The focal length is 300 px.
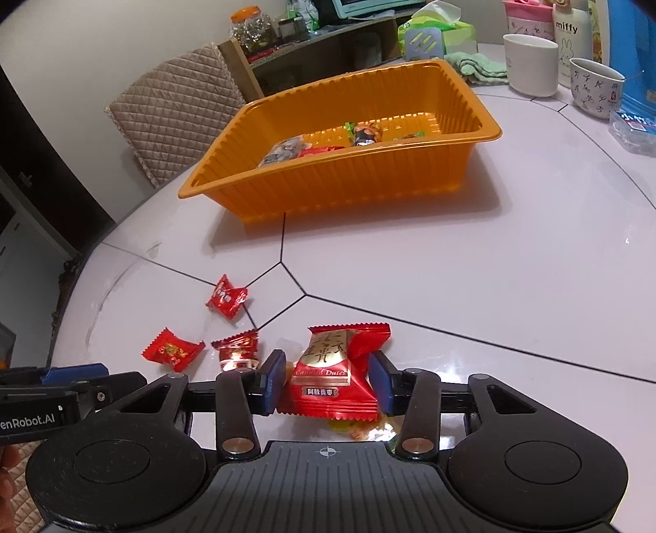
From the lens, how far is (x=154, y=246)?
0.350 metres

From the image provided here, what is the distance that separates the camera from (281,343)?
0.688ft

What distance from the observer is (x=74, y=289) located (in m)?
0.392

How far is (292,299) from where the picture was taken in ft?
0.752

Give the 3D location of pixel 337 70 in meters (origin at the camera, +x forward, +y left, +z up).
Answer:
(1.174, -0.049, 0.982)

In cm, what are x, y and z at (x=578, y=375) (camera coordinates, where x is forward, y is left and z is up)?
(12.9, -14.8, -5.4)

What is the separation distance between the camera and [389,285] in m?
0.210

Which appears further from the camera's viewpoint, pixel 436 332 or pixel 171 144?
pixel 171 144

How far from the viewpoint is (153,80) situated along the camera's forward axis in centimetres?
73.3

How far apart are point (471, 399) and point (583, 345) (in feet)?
0.424

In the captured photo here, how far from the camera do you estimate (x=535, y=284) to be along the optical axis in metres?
0.172

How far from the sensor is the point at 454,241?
8.40 inches

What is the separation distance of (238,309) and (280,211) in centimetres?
11.1

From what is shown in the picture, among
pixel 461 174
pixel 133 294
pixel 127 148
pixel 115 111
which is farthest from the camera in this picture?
pixel 127 148

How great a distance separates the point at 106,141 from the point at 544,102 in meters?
1.399

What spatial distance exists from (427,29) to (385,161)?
328 millimetres

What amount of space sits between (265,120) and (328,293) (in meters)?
0.288

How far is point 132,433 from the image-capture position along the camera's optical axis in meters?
0.053

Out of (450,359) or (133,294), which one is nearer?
(450,359)

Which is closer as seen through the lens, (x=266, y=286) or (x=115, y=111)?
(x=266, y=286)

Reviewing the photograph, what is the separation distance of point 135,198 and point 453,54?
1.320 m

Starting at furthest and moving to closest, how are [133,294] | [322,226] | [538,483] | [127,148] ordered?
[127,148] > [133,294] > [322,226] > [538,483]

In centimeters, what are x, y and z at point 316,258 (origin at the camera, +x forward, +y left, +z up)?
(24.6, 0.8, 2.0)
